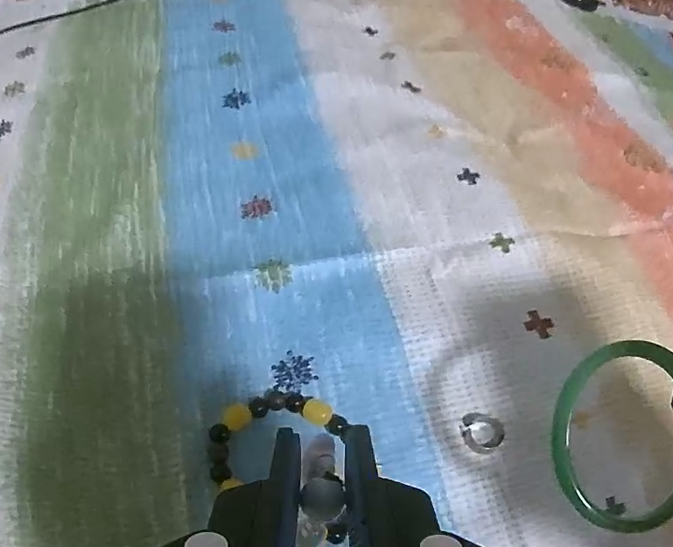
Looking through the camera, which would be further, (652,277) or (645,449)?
(652,277)

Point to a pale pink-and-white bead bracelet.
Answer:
(323,493)

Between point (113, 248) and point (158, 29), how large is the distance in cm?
26.6

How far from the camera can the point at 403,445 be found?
0.808ft

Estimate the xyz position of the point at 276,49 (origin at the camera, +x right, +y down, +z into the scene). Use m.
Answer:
(-0.050, -0.196, 0.440)

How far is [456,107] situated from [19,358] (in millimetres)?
362

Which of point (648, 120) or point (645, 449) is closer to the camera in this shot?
point (645, 449)

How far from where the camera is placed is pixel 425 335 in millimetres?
282

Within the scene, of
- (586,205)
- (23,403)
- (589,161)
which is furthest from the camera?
(589,161)

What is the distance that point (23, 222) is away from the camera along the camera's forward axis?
29.8 cm

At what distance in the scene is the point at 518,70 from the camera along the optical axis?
0.47m

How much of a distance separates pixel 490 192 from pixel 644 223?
0.13m

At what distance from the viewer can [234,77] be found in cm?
41.0

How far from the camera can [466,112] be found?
415mm

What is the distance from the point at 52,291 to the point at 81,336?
0.04m

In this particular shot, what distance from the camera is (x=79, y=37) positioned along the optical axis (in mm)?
433

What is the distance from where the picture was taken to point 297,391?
258 mm

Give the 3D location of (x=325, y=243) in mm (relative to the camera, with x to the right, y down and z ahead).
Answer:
(-6, -17, 314)
